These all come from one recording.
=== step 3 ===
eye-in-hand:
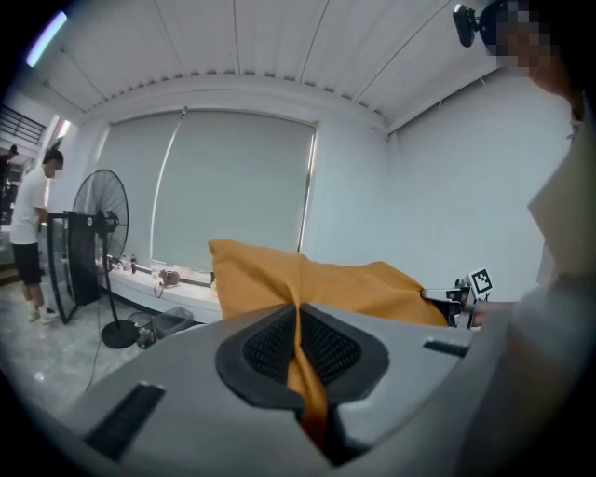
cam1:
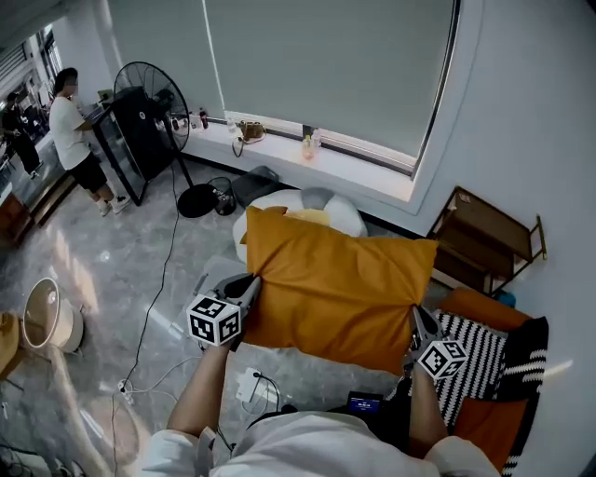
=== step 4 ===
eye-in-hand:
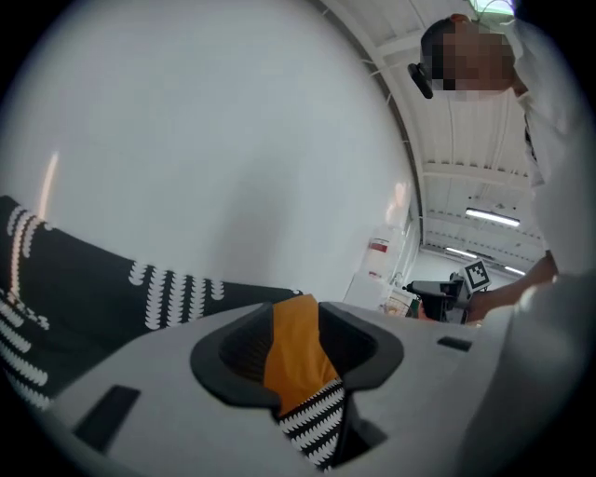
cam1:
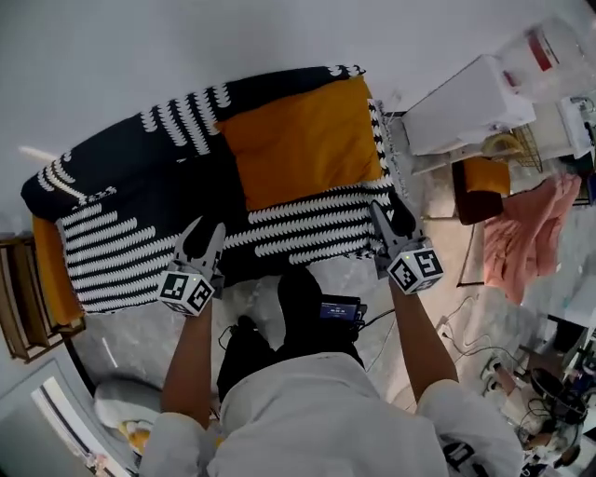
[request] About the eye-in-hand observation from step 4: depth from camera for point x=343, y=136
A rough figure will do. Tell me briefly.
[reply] Around 0.7 m.
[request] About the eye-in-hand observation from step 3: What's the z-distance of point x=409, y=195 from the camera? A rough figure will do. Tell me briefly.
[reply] Around 1.3 m.
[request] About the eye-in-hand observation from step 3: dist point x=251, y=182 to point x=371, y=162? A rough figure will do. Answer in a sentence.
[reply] I'd say 1.4 m.
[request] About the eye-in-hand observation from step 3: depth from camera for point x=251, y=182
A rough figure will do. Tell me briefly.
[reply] Somewhere near 1.4 m.
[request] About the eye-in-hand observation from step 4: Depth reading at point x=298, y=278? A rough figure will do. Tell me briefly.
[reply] Roughly 0.7 m.
